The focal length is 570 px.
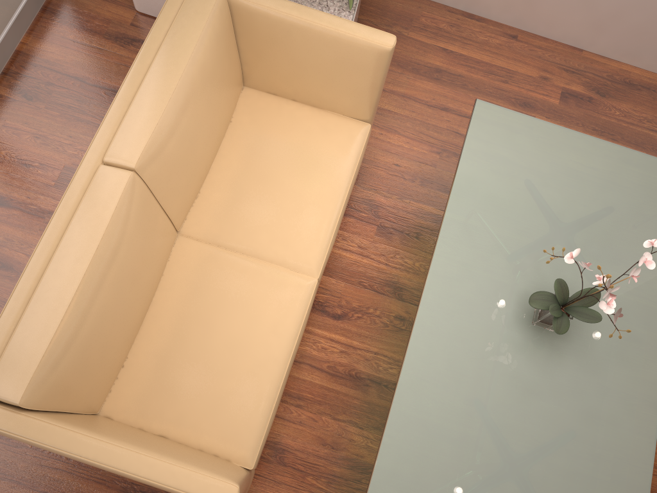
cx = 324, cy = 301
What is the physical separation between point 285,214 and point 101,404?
1.00 m

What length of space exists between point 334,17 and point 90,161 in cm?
105

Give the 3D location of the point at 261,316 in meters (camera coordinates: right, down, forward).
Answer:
(-0.24, 0.06, 2.15)

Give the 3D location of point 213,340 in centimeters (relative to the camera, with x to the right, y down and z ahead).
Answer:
(-41, 14, 211)

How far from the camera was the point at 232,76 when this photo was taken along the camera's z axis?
2.30 meters

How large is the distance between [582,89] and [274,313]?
224 centimetres

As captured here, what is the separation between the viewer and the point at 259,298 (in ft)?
7.13

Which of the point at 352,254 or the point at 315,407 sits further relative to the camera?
the point at 352,254

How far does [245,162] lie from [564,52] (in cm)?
206

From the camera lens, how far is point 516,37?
3.20 meters

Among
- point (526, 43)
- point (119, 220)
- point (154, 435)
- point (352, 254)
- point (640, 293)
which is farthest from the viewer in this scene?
point (526, 43)

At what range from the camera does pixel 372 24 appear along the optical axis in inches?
124

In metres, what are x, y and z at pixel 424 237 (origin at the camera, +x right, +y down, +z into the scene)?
(0.49, -0.31, 2.78)

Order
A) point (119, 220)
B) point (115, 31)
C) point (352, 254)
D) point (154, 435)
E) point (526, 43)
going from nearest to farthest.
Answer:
point (119, 220) < point (154, 435) < point (352, 254) < point (115, 31) < point (526, 43)

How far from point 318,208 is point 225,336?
0.64 m

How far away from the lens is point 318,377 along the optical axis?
253cm

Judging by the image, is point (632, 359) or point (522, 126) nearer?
point (632, 359)

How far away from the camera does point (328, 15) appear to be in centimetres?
213

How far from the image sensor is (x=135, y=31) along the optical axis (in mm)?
2990

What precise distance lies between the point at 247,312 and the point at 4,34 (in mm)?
1960

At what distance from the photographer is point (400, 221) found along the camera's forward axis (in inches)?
110

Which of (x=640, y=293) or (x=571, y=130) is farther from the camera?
(x=571, y=130)

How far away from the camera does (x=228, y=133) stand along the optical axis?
240 centimetres
